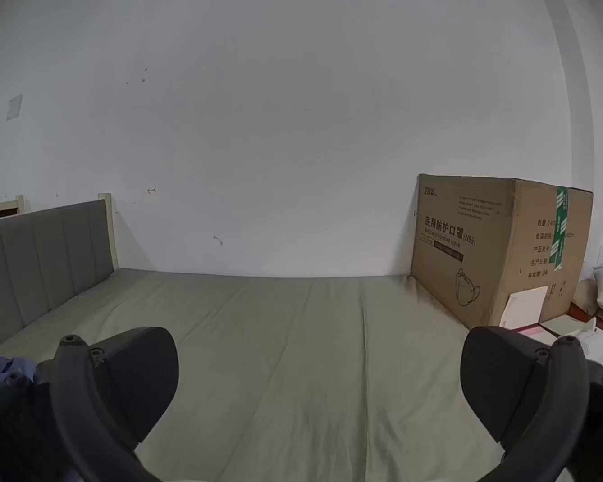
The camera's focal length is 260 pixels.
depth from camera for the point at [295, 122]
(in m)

It's roughly 1.01m from the lens.

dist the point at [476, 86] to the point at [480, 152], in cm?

Roughly 36cm.

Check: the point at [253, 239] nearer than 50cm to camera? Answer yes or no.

No.

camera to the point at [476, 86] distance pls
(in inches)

Approximately 37in.

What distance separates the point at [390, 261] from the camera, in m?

About 1.18m from the camera.

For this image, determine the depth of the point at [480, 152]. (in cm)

Somewhere near 103cm.

